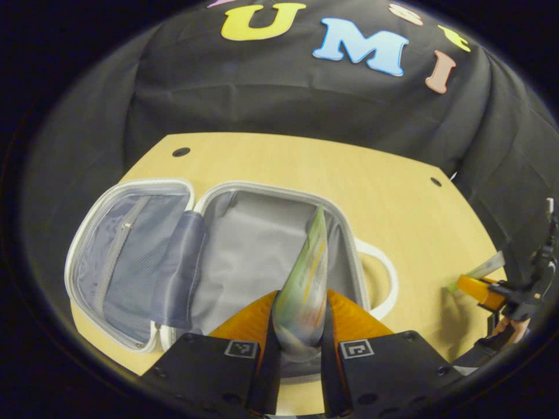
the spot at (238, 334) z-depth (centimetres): 7
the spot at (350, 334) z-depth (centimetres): 7
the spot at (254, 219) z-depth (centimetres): 31
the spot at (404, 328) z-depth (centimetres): 19
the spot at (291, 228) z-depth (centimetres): 31
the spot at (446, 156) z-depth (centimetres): 59
